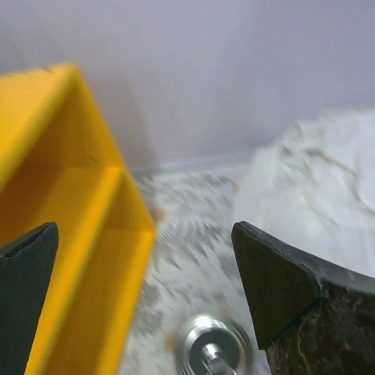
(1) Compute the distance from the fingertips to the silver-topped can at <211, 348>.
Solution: The straight-line distance between the gripper tips and the silver-topped can at <211, 348> is 247 millimetres.
